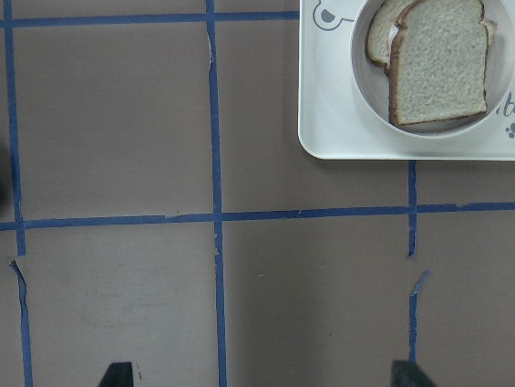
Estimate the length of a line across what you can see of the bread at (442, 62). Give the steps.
Physical size ≈ 10.7 cm
Edges: (391, 62), (485, 62)
Apparent size = 485 − 391 = 94 px
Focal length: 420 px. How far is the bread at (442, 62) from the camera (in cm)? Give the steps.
Depth = focal length × physical size / apparent size = 420 × 10.7 / 94 = 47.8 cm
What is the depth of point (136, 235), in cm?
52.0
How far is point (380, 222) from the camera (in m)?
0.521
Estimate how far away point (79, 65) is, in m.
0.507
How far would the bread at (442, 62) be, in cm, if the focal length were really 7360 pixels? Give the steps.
Depth = focal length × physical size / apparent size = 7360 × 10.7 / 94 = 837.8 cm
